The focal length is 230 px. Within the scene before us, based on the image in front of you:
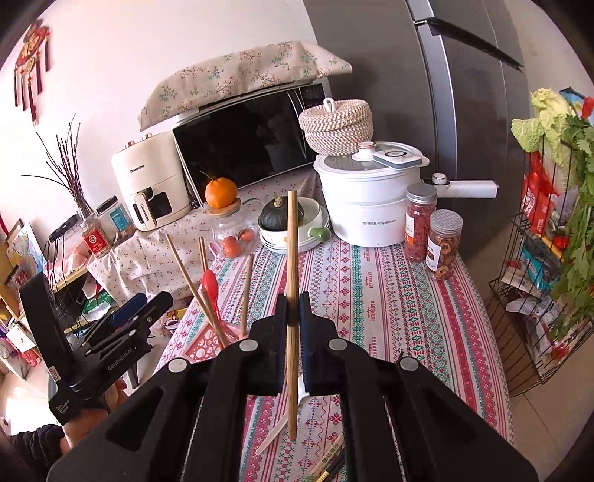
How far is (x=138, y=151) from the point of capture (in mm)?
526

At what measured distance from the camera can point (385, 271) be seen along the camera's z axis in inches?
16.30

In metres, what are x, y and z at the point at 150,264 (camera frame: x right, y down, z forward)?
(-0.482, 0.067, 0.664)

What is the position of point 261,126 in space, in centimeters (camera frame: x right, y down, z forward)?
(-8.6, -32.9, 57.3)

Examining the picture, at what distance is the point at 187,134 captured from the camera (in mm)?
508

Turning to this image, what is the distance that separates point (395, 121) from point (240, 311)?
0.677 m

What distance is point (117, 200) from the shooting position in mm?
618

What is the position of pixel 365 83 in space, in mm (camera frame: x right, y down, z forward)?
(242, -543, 597)

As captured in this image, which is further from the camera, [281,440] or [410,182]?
[410,182]

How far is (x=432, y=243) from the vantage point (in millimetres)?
328

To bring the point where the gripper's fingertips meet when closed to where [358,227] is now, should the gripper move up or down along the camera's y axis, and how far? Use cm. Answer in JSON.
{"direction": "up", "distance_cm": 7.2}

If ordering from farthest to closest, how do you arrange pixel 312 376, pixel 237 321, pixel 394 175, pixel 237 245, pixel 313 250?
pixel 237 245 > pixel 313 250 > pixel 237 321 > pixel 394 175 > pixel 312 376

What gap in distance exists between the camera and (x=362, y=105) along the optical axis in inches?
15.73

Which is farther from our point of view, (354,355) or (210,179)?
(210,179)

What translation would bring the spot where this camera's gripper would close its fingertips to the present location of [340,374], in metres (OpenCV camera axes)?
(0.015, 0.006, -0.064)

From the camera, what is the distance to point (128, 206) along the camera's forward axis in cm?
61.3

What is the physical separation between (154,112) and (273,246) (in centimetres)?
44.9

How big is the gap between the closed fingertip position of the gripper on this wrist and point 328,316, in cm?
26.5

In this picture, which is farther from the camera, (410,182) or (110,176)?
(110,176)

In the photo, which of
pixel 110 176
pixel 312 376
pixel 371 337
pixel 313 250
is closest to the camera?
pixel 312 376

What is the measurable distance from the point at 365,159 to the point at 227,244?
388mm

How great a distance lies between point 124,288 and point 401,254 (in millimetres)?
900

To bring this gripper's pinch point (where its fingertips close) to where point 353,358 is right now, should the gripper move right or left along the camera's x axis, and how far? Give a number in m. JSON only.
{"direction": "right", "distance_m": 0.019}

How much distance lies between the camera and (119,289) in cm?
67.6

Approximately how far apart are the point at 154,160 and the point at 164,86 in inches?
9.33

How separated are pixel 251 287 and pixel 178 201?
0.407 m

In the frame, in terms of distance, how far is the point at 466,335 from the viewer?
0.832 ft
